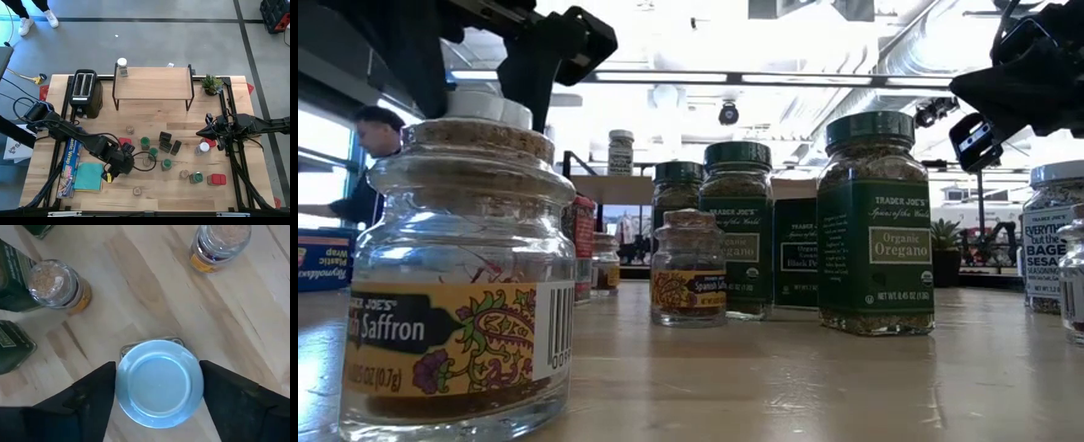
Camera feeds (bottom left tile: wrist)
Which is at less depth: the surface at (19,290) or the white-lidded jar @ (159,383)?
The white-lidded jar @ (159,383)
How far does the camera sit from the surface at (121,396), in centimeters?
9.5 cm
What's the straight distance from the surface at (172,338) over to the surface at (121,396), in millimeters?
119 mm
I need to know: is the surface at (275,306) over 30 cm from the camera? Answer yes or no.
No
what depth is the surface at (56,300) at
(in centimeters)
15.2 cm
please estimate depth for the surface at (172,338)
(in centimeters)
20.4 cm
